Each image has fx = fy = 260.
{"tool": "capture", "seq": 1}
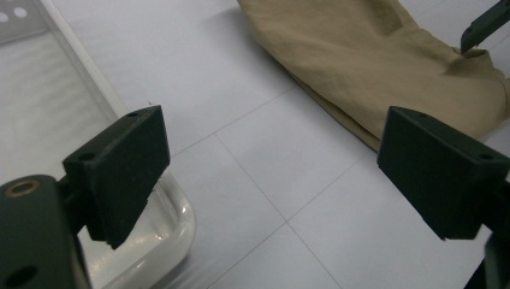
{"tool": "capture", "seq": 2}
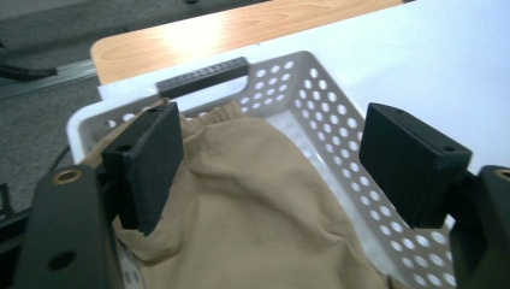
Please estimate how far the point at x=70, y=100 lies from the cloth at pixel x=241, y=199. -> Approximately 43.4 inches.
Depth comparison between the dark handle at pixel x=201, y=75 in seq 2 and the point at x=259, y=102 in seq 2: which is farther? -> The point at x=259, y=102 in seq 2 is further.
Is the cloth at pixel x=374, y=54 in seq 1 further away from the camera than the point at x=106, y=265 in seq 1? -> yes
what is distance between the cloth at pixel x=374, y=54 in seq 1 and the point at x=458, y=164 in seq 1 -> Looks like 8.4 inches.
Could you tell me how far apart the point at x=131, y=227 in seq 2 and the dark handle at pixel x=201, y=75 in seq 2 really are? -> Somewhere around 6.0 inches.
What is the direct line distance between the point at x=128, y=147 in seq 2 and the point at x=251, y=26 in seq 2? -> That's roughly 14.3 inches.
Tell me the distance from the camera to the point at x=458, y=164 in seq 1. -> 2.6 inches from the camera.
